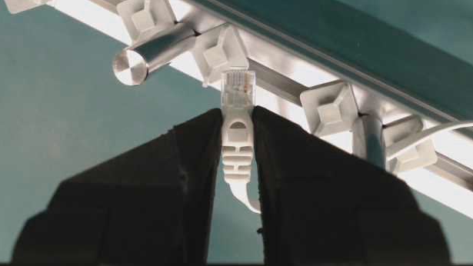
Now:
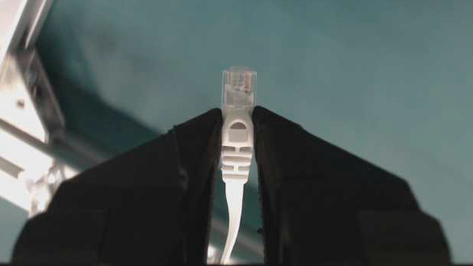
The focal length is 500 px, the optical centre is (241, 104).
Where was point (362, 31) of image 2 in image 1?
out of view
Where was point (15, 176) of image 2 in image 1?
[112, 10]
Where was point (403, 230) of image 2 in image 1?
on the gripper
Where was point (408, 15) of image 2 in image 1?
out of view
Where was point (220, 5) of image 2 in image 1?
out of view
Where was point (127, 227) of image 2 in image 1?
on the gripper
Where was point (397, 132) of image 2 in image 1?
out of view
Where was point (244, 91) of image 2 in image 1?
moved
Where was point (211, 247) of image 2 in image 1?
[333, 76]
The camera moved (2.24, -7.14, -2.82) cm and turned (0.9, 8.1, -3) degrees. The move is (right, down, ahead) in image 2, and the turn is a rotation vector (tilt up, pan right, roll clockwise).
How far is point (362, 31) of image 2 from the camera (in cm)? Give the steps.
Match in image 1: out of view, so can't triangulate
Depth ≈ 22.2 cm
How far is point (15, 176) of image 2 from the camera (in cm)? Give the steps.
Match in image 1: (112, 10)
Lens distortion: small
With the camera's turn undone = (112, 10) rotated by (-0.9, -8.1, 3) degrees = (39, 5)
Parallax in y = 5 - 176 = -171 px
Pixels from centre = 5 - 104 = -99 px
Depth = (focal length × move down - pixels from centre × move ahead) / parallax = (500 × (-7.14) - (-99) × (-2.82)) / (-171) = (-3570 - 279.18) / (-171) = -3849.18 / (-171) = 22.5 cm
